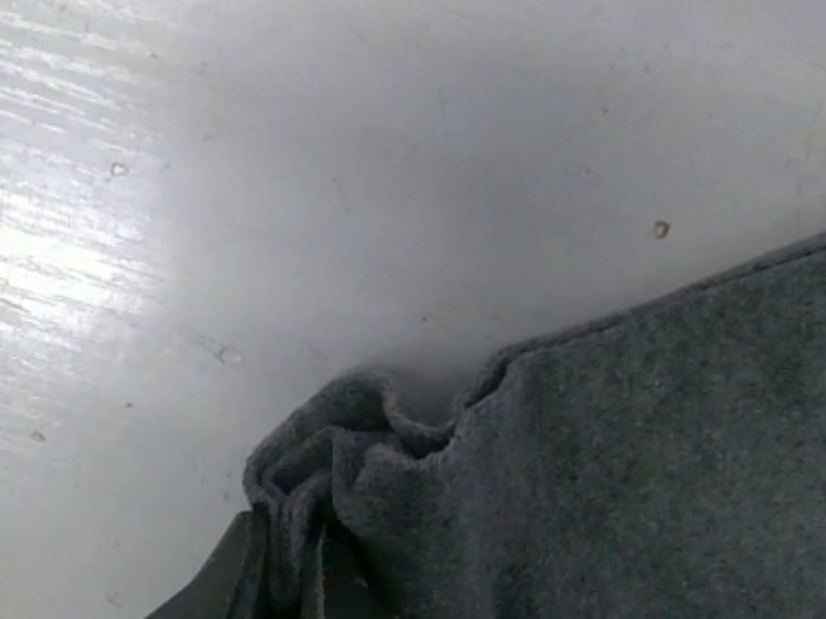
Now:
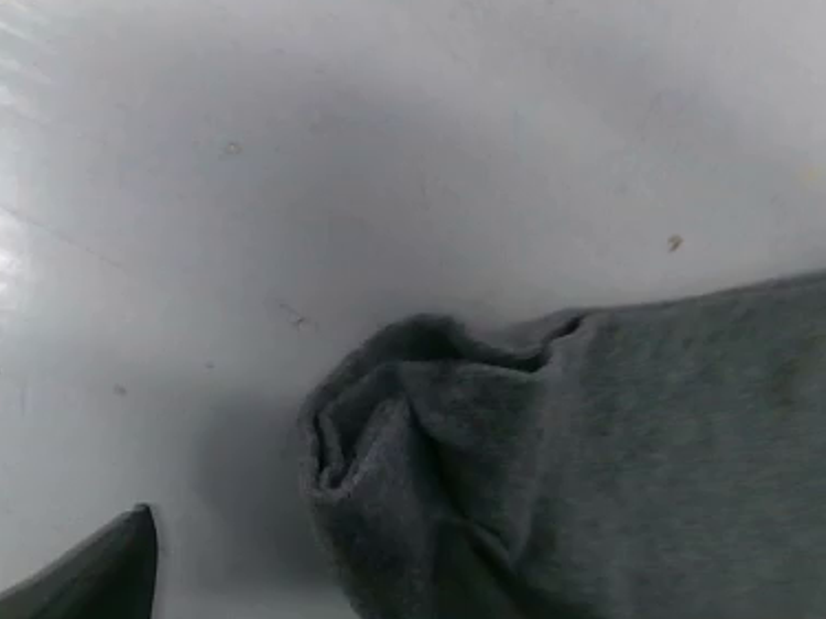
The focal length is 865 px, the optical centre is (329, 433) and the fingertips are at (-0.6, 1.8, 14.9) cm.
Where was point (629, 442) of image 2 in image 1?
[609, 480]
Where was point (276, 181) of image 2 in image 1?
[170, 199]
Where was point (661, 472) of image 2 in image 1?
[660, 505]
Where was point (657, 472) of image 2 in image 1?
[654, 506]
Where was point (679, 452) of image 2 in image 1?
[676, 479]
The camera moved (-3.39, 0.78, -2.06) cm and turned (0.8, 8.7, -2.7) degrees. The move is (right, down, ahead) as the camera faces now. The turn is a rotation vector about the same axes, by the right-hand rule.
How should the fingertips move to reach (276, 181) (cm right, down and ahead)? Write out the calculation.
Match in image 1: (170, 199)
Lens distortion: small
Corrected for the turn = (170, 199) rotated by (-0.8, -8.7, 2.7) degrees = (42, 192)
Shift in x = 42 - 276 = -234 px
Pixels from centre = 42 - 329 = -287 px
Depth = (focal length · move right - pixels from centre · move ahead) / shift = (865 · (-3.39) - (-287) · (-2.06)) / (-234) = (-2932.35 - 591.22) / (-234) = -3523.57 / (-234) = 15.1 cm
Right of the camera = (x - centre x) · depth / focal length = (276 - 329) · 15.1 / 865 = -0.9 cm
Down from the camera = (y - centre y) · depth / focal length = (181 - 433) · 15.1 / 865 = -4.4 cm
From the fingertips = (right, down, depth) - fingertips = (-0.9, -4.4, 15.1) - (-0.6, 1.8, 14.9) = (-0.3, -6.2, 0.2) cm
Would the fingertips close on that exact spot? no
